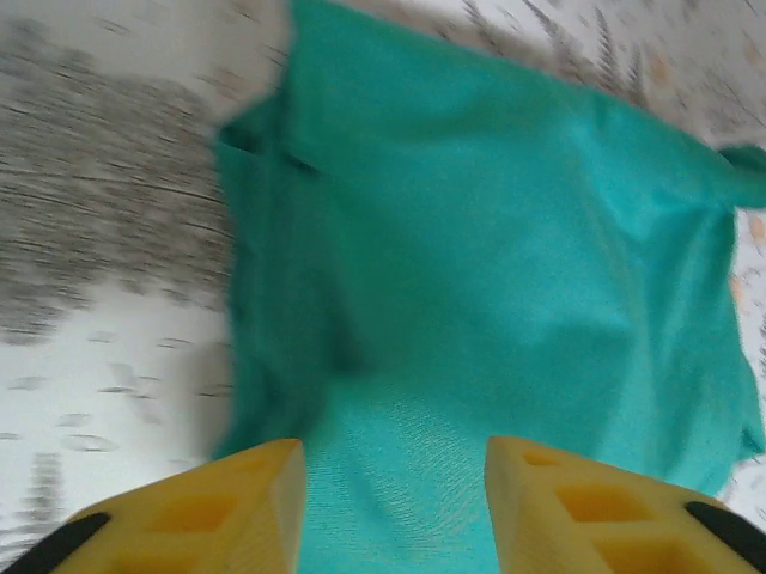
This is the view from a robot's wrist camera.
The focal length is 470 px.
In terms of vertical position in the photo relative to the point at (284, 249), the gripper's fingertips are further down.
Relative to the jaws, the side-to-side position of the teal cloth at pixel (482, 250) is 2.5 cm to the right.
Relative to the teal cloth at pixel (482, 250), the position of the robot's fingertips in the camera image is lower.
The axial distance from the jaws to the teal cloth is 5.6 cm.
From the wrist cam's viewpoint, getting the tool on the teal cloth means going up.
